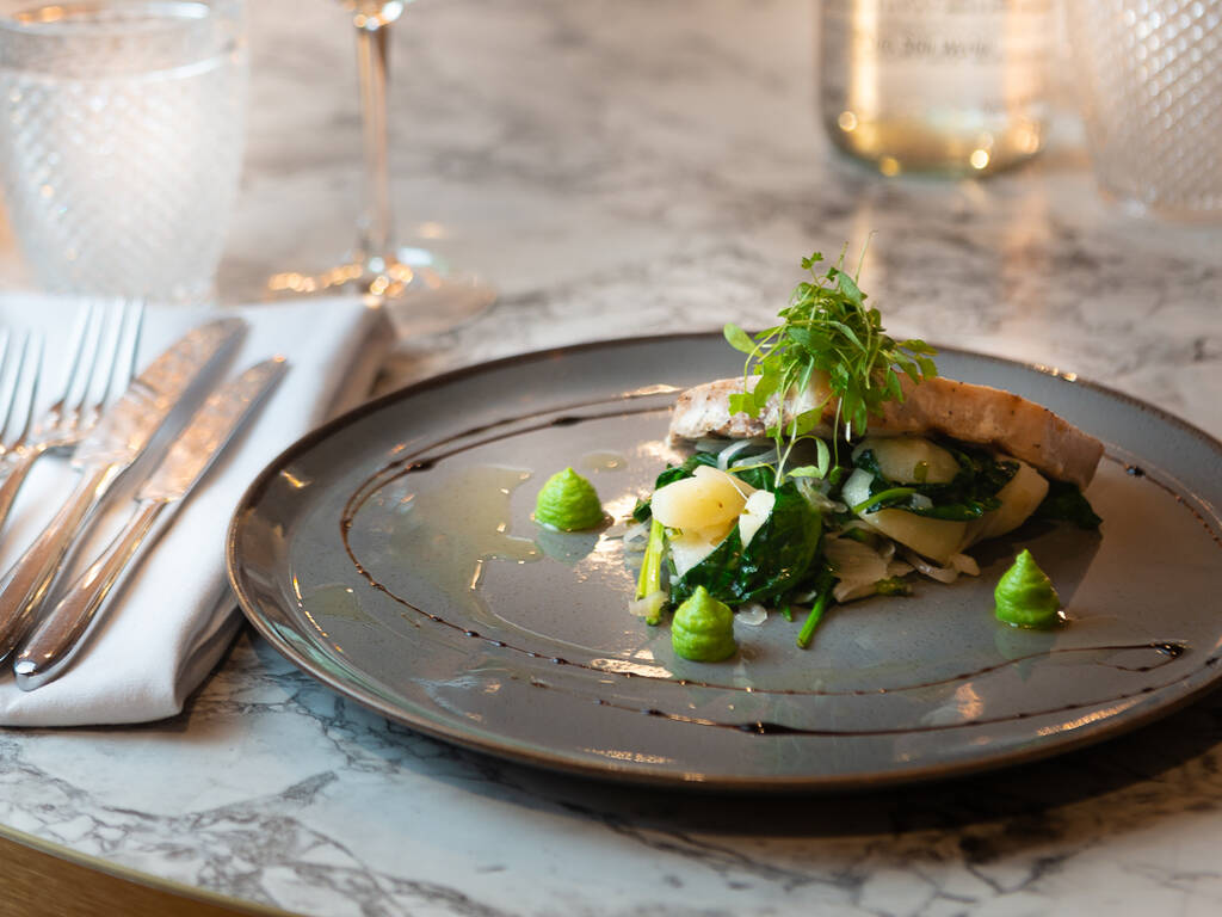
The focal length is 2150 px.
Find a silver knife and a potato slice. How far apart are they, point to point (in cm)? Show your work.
Silver knife: pixel (142, 521), depth ~ 54.7 cm
Potato slice: pixel (907, 523), depth ~ 51.3 cm
Gap across the image ~ 18.9 cm
Depth gap = 54.7 - 51.3 = 3.4 cm
Total distance = sqrt(gap across the image**2 + depth gap**2) = sqrt(18.9**2 + 3.4**2) = 19.2 cm
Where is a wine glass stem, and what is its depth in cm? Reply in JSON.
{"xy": [374, 140], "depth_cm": 76.3}
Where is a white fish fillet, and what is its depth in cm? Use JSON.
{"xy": [917, 417], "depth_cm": 52.0}
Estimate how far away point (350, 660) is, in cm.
48.4
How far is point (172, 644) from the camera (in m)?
0.497
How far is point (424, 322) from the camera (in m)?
0.740
